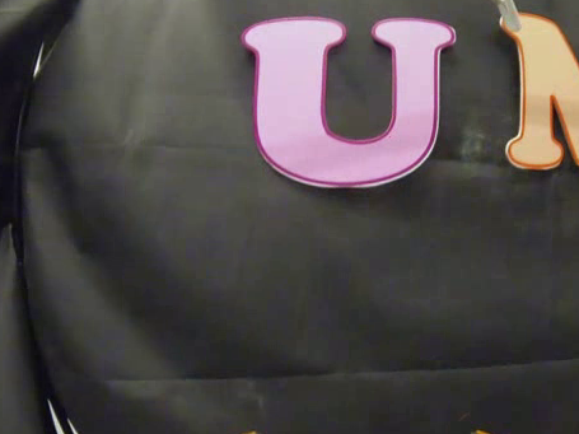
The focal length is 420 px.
* **camera range to the spot at (40, 99):** 47.3 centimeters
* **estimated depth of the spot at (102, 196):** 48.2 centimeters
* **viewer distance to the spot at (377, 393):** 51.6 centimeters
